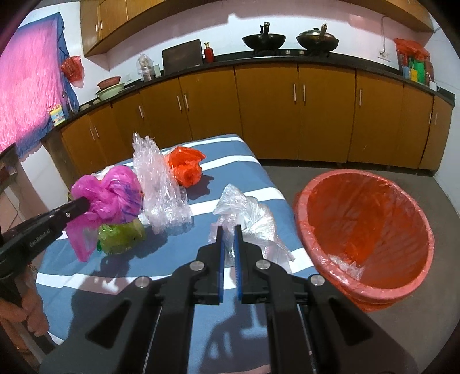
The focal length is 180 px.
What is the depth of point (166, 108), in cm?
115.0
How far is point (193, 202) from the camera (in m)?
0.307
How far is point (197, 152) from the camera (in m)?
0.312
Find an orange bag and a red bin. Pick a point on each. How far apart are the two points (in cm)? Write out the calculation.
Orange bag: at (184, 160), depth: about 30.4 cm
Red bin: at (356, 216), depth: about 34.1 cm
Gap in the image plane: about 40.4 cm
Depth gap = 34.1 - 30.4 = 3.7 cm
Straight-line distance = sqrt(gap in the image plane^2 + depth gap^2) = sqrt(40.4^2 + 3.7^2) = 40.6 cm
